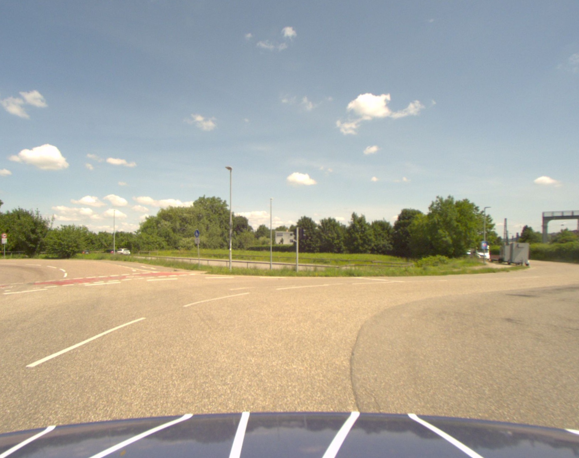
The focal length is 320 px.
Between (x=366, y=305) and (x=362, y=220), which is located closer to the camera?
(x=366, y=305)

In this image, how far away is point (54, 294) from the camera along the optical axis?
1119 cm

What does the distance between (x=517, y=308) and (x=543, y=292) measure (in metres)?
6.45

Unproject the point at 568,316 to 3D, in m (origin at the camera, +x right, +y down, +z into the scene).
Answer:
(6.63, 2.15, 8.72)

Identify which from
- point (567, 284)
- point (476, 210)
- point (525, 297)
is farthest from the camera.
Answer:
point (476, 210)

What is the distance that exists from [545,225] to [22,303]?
285ft

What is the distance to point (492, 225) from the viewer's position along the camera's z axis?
59186 mm

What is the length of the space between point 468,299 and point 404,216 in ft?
212

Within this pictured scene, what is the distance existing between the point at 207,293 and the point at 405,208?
68.7 meters

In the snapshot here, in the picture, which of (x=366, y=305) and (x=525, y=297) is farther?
(x=525, y=297)

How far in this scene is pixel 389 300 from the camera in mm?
10301

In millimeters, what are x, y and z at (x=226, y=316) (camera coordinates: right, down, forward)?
(-1546, 2108, 7496)

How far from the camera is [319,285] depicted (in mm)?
14315

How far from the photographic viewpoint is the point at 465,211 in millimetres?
50833

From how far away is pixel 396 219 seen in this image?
241ft

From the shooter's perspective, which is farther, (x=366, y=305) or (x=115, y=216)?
(x=115, y=216)

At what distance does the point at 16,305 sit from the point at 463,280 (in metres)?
20.2

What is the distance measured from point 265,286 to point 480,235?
45.7 meters

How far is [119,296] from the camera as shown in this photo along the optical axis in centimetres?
1072

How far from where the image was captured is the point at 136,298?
10.2m

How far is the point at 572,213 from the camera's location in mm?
71909

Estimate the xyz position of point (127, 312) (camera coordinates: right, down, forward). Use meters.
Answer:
(-4.28, 2.20, 7.89)

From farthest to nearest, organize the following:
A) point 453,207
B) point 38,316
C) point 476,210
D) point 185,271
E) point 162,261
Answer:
point 476,210 → point 453,207 → point 162,261 → point 185,271 → point 38,316
